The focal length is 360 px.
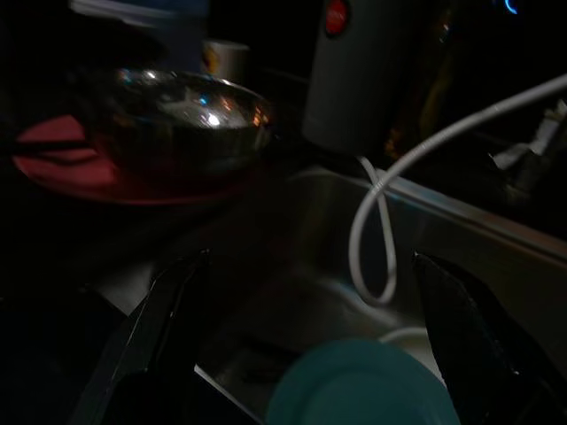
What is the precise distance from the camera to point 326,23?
0.419m

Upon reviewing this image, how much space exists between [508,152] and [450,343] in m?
0.435

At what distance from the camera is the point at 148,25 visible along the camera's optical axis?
1.757 feet

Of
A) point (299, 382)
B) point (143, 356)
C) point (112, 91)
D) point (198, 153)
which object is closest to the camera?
point (143, 356)

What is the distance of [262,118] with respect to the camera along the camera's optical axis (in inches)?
12.79

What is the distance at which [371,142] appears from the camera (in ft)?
1.576

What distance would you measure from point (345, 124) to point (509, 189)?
0.224 meters

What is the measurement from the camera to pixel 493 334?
7.1 centimetres

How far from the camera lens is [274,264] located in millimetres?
497

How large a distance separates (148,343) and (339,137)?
16.83 inches

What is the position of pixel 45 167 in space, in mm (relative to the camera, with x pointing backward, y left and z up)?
(-286, 191, 32)

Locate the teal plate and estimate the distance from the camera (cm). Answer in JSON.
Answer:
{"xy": [363, 390], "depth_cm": 38.6}

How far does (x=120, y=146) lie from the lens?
0.827 feet

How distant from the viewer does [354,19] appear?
39.5 centimetres

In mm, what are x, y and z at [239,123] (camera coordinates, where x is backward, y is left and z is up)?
(-345, 43, 81)

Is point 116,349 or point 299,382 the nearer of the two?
point 116,349

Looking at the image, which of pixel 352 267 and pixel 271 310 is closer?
pixel 352 267

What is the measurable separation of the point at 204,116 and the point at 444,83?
0.980 ft

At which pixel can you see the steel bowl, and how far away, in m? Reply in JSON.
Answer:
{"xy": [187, 110], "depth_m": 0.352}
